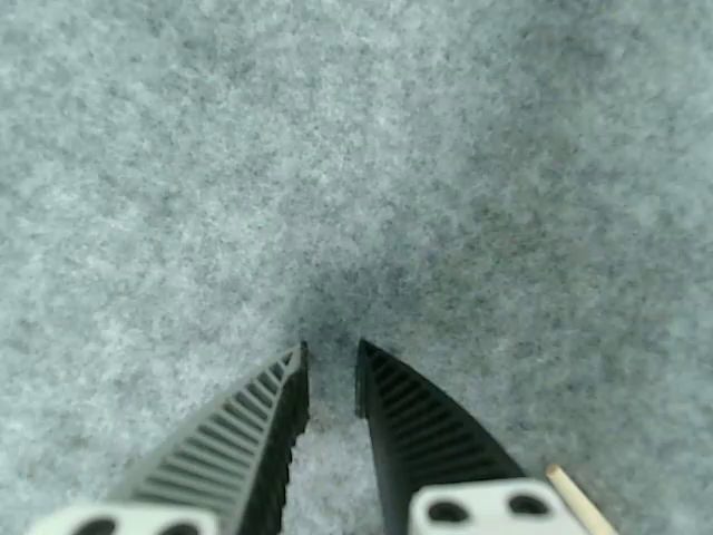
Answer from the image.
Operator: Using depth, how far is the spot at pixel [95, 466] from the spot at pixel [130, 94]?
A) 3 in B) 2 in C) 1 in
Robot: A
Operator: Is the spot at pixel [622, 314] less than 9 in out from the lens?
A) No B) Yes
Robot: B
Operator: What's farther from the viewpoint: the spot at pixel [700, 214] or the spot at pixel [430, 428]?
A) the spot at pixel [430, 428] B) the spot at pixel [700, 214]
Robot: B
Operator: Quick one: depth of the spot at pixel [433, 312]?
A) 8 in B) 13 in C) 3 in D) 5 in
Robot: D
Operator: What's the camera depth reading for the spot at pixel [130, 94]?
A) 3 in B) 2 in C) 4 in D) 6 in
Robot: C
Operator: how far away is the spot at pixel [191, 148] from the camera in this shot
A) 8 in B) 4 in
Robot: B
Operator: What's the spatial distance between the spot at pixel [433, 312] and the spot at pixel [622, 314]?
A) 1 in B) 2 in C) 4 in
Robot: B
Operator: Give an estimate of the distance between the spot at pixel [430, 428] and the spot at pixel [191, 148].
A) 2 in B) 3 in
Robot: B
